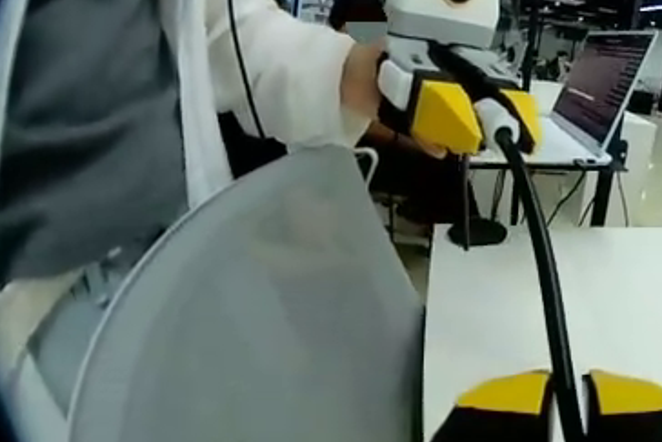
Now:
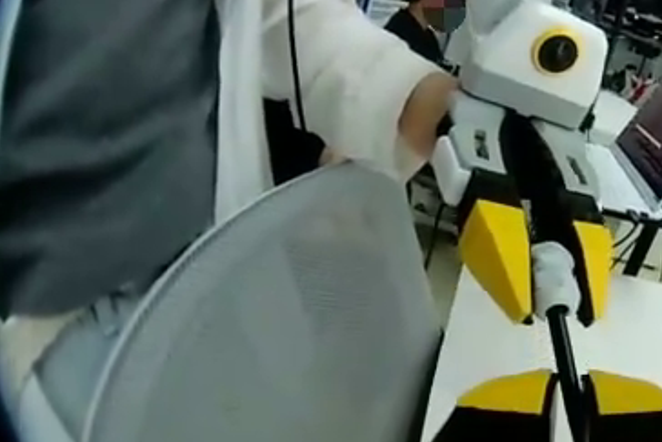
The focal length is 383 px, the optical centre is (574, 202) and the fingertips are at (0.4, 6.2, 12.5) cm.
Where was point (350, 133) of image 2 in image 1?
[298, 117]
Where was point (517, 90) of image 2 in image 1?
[434, 23]
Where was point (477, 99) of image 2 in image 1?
[404, 37]
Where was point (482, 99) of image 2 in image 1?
[408, 36]
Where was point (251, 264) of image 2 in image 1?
[226, 244]
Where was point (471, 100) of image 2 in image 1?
[400, 39]
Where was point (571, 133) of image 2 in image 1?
[485, 51]
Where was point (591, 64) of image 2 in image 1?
out of view
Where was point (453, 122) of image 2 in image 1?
[390, 53]
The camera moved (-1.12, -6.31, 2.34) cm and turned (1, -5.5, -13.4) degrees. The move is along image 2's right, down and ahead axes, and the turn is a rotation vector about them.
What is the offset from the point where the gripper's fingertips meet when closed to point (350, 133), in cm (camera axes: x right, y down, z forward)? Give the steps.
Same point in image 1: (298, 117)
Lens distortion: too large to triangulate
Estimated depth ≈ 26.4 cm
Right of the camera ≈ -17.8 cm
Down from the camera ≈ -5.5 cm
From the fingertips = (right, down, depth) − fingertips = (-17.8, -5.5, 26.4) − (0.4, 6.2, 12.5) = (-18.2, -11.7, 13.9) cm
Between the fingers? no
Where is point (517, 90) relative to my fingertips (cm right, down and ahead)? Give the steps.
Same point in image 1: (434, 23)
Lens distortion: too large to triangulate
Estimated depth ≈ 19.8 cm
Right of the camera ≈ -3.0 cm
Down from the camera ≈ -6.0 cm
From the fingertips = (right, down, depth) − fingertips = (-3.0, -6.0, 19.8) − (0.4, 6.2, 12.5) = (-3.4, -12.2, 7.3) cm
Between the fingers? no
